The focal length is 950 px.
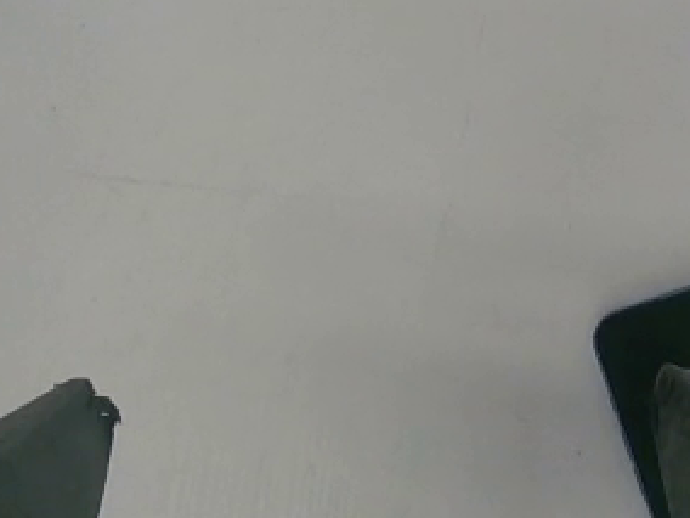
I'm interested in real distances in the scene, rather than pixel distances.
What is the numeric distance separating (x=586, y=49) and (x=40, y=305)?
268mm

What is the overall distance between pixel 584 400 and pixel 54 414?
26.1 centimetres

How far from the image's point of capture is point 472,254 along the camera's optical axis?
38.1cm

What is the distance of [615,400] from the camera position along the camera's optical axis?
34.4cm

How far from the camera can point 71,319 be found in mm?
434

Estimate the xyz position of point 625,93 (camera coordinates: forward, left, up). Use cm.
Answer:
(37.6, -11.3, 6.6)

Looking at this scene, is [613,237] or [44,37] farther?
[44,37]

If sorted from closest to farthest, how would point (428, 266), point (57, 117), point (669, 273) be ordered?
point (669, 273) < point (428, 266) < point (57, 117)

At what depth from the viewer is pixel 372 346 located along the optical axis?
1.263ft

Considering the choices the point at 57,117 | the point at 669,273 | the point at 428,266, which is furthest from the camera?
the point at 57,117

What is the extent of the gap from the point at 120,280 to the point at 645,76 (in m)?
0.242

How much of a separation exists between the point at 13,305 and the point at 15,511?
0.352 meters

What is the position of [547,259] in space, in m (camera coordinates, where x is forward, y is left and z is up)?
(0.370, -0.080, 0.000)

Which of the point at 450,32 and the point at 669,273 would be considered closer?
the point at 669,273

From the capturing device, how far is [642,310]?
0.348 meters

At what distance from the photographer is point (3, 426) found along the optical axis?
123 mm

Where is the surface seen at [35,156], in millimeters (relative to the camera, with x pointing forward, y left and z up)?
(462, 148, 49)

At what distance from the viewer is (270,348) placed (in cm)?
39.9

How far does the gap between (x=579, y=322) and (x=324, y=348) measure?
104 millimetres

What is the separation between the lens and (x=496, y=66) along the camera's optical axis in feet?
1.301

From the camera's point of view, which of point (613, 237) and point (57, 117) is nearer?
point (613, 237)

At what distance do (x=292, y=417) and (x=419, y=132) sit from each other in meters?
0.130

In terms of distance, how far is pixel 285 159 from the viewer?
418 mm
